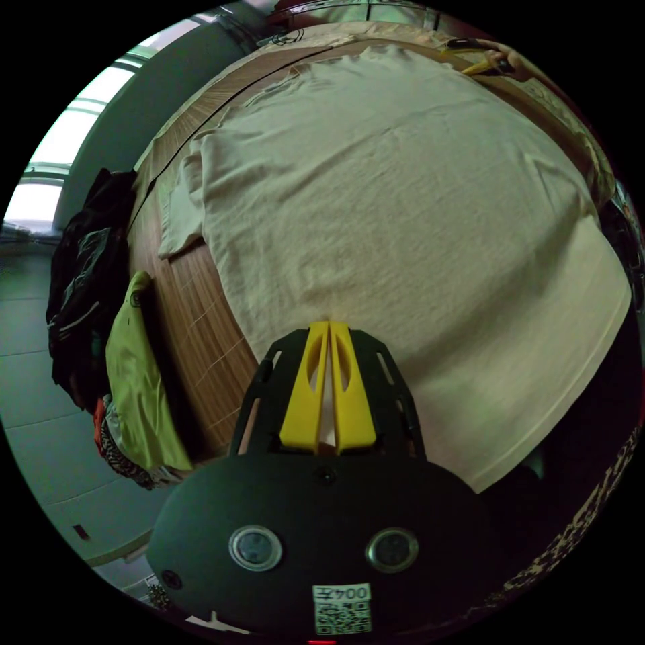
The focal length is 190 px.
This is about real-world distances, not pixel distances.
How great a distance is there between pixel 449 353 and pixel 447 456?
23.8cm

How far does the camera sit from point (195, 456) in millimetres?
455

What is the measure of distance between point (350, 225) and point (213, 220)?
380mm

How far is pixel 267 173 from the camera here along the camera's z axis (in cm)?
37.5

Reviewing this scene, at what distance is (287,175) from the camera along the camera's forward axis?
0.362 metres

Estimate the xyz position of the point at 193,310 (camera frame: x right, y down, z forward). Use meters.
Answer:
(-0.394, -0.055, 0.477)

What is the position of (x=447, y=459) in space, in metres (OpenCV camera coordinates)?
(0.270, 0.287, 0.304)

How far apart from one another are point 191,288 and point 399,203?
59.1 cm

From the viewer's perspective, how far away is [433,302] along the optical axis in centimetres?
29.8

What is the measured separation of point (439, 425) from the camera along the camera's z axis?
12.24 inches

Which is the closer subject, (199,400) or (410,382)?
(410,382)

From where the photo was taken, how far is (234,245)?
1.334 feet

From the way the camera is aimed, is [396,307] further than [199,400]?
No

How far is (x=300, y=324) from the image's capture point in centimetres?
37.5

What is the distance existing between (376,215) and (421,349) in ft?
0.869

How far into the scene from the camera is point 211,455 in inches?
19.18

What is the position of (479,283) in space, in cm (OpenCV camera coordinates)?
(27.5, -8.2, 26.5)

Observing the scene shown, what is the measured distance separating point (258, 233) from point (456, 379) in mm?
526

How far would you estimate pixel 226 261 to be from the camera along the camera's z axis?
1.354ft

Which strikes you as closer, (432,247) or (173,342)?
(432,247)

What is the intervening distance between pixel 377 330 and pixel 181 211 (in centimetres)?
77.3
